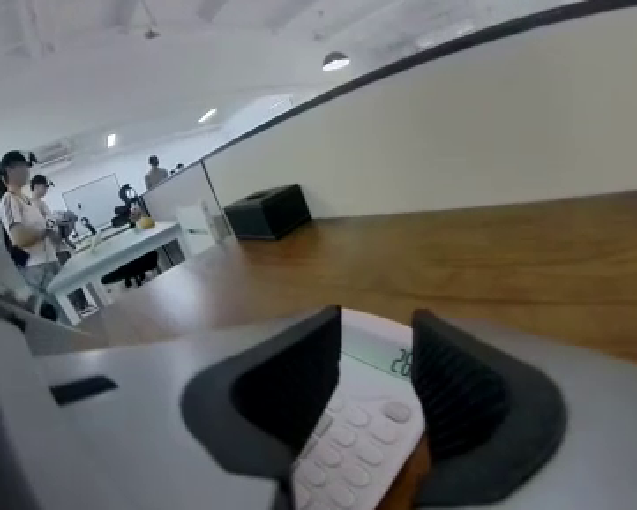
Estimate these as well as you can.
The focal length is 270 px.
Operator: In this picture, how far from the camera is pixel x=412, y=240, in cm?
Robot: About 38.0 centimetres.
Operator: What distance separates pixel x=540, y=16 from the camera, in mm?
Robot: About 166 millimetres.
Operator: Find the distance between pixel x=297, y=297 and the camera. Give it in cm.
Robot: About 37.4 centimetres.
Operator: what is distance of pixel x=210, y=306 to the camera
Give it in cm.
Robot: About 44.0 centimetres.
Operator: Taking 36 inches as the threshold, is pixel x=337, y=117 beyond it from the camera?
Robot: No.
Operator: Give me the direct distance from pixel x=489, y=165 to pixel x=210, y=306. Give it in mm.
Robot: About 487 millimetres.
